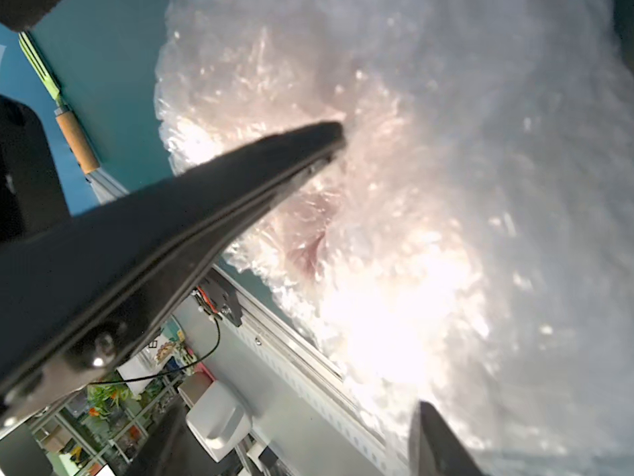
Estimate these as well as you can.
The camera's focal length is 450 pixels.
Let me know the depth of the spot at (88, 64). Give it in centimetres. 42.0 centimetres
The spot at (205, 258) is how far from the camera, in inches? 3.9 inches
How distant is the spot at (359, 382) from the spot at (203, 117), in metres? 0.067 metres
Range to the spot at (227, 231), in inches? 3.7 inches
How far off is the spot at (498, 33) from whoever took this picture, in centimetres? 7.4 centimetres
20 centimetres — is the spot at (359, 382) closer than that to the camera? yes
